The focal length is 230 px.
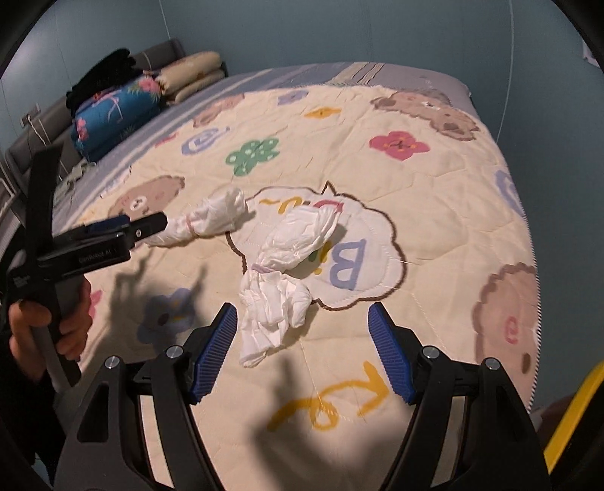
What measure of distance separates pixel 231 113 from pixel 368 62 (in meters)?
1.117

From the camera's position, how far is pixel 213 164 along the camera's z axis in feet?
1.189

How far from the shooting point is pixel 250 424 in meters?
0.126

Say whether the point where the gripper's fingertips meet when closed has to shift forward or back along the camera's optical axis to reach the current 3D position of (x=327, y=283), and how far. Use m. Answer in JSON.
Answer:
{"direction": "forward", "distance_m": 0.061}

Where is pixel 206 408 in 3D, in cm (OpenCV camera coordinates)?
(-7.6, 12.8, 13.7)

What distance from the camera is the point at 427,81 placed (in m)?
0.690

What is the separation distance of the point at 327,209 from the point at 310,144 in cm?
17.1

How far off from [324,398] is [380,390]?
38 millimetres

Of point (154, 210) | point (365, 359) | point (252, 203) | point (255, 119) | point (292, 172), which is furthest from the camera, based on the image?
point (255, 119)

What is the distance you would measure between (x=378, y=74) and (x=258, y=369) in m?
1.120

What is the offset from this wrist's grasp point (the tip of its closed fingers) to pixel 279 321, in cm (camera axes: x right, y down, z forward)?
(-1.8, 1.9, 3.4)

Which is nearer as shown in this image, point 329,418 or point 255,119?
point 329,418

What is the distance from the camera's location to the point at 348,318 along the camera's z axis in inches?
6.63

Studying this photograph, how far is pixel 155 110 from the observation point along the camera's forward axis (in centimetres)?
109.8

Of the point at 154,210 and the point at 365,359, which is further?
the point at 154,210

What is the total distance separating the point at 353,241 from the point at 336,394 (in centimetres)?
13.1

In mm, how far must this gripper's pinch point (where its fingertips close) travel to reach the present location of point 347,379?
63

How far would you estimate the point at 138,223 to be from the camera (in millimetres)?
158

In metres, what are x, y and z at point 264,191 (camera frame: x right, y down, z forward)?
(-0.050, -0.068, 0.286)

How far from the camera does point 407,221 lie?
20.9 centimetres

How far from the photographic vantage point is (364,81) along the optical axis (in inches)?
27.98

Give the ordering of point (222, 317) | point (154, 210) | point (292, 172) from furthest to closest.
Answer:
point (154, 210) > point (292, 172) > point (222, 317)

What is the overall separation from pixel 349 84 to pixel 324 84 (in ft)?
0.366

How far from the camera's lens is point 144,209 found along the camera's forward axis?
337 millimetres

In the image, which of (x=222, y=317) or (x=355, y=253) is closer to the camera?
(x=222, y=317)

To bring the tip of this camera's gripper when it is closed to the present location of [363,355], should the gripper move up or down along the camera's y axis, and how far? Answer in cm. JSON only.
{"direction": "down", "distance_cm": 4.1}

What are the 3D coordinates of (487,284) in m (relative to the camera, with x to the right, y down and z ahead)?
(0.158, 0.033, 0.150)
